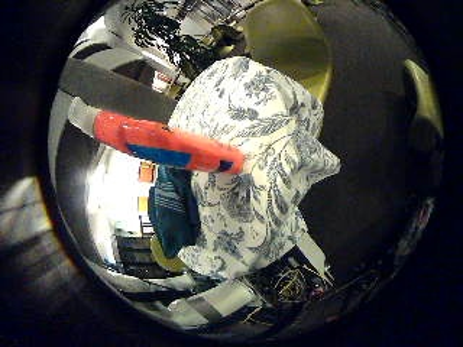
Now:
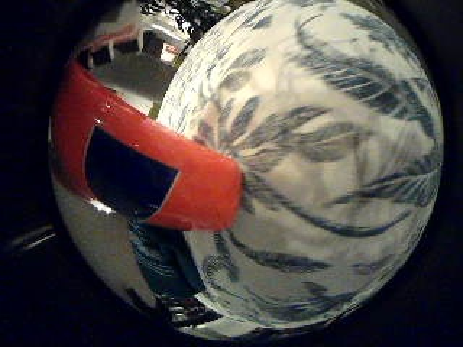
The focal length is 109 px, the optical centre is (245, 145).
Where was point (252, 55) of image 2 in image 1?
[217, 109]
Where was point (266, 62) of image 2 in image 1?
[220, 112]
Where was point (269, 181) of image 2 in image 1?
[219, 141]
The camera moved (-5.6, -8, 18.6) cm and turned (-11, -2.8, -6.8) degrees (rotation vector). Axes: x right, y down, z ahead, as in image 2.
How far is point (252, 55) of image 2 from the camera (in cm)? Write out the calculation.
Match in image 1: (217, 109)
Lens distortion: too large to triangulate
Estimated depth: about 8.1 cm
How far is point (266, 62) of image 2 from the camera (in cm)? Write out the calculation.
Match in image 1: (220, 112)
Lens distortion: too large to triangulate
Estimated depth: about 6.9 cm
